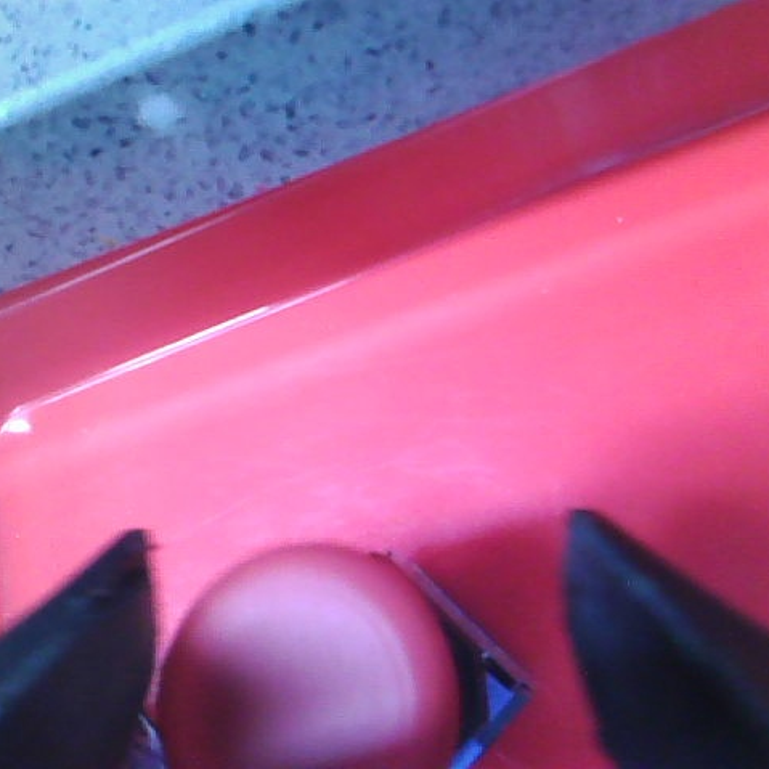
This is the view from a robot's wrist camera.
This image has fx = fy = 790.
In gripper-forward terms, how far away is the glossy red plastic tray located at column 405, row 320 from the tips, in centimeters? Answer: 8.4 cm
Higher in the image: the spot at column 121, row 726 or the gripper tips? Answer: the gripper tips
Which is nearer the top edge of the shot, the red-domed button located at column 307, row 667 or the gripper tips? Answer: the gripper tips
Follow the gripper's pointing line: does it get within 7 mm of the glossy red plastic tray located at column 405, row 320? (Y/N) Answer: N
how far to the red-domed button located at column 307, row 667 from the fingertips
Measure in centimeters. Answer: 2.4 cm
